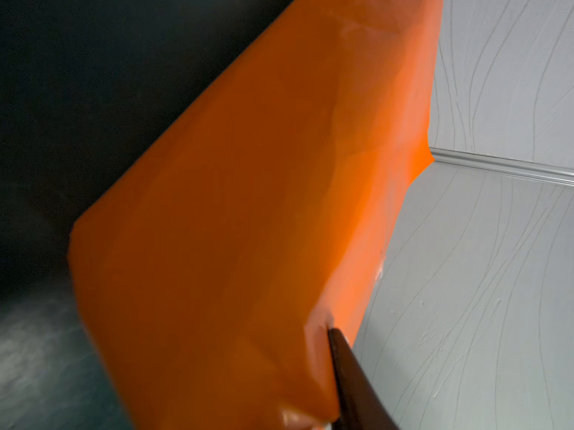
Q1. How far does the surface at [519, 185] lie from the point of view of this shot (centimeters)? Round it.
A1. 63 centimeters

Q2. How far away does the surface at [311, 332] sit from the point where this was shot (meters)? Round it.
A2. 0.07 meters

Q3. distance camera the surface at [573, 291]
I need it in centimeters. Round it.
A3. 55 centimeters

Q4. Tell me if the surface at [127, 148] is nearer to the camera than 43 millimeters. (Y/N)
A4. N

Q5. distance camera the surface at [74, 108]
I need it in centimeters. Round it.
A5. 7 centimeters

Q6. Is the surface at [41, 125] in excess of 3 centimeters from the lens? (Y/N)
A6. Y

